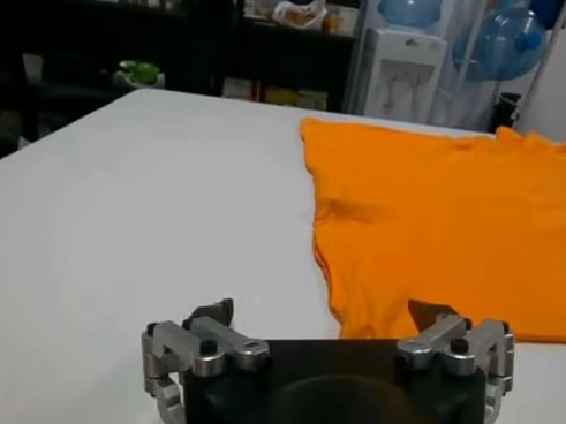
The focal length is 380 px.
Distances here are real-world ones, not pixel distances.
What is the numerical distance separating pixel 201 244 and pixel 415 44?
1.541 meters

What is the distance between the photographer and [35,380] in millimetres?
191

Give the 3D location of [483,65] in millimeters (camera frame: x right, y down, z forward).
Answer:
(839, -614, 1535)

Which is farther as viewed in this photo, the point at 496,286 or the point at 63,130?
the point at 63,130

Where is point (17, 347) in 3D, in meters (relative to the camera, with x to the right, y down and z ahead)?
(-0.141, 0.072, 0.206)

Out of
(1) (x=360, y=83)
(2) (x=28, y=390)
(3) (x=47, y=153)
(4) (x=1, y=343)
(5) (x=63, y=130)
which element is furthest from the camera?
(1) (x=360, y=83)

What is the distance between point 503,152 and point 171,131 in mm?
489

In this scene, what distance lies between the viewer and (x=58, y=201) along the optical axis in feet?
1.102

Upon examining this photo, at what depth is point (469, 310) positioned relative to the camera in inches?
9.93

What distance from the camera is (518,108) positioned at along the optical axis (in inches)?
68.89

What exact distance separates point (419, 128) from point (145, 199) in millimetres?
492

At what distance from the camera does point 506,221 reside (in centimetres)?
37.1

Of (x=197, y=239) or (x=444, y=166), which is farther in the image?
(x=444, y=166)

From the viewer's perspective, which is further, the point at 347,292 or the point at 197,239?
the point at 197,239

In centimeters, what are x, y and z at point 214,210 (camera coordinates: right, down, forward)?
(-6.1, -0.1, 34.7)

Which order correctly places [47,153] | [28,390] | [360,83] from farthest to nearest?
[360,83], [47,153], [28,390]

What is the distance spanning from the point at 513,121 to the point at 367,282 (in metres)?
1.907

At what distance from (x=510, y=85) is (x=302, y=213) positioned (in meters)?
2.030

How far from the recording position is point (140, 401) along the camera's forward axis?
0.185 meters

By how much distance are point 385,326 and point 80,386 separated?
0.169 metres

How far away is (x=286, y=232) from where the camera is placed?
326 millimetres

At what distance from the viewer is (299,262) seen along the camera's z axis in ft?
0.956

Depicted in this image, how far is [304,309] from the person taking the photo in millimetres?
248
